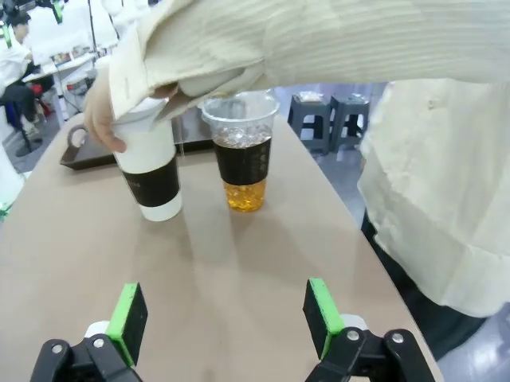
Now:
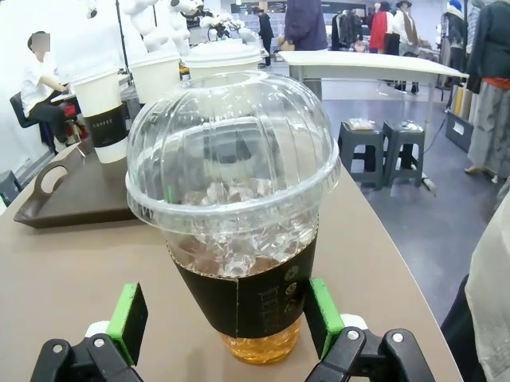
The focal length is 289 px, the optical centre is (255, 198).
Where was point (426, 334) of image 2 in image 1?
[331, 200]
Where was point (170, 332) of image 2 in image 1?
[195, 203]
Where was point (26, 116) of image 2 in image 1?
[0, 97]
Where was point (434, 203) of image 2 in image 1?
hidden
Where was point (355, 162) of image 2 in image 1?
[304, 131]
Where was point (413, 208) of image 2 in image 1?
[357, 170]
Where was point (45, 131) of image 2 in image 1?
[11, 112]
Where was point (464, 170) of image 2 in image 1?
hidden
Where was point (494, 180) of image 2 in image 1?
hidden
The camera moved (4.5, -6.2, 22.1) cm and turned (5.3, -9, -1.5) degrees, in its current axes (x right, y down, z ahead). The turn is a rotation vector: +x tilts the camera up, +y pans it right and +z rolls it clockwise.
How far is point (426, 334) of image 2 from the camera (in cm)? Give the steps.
Same point in image 1: (331, 200)
Lens distortion: too large to triangulate
Depth ~ 18.0 cm
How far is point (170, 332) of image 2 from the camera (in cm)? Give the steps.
Same point in image 1: (195, 203)
Lens distortion: too large to triangulate
Depth ~ 20.6 cm
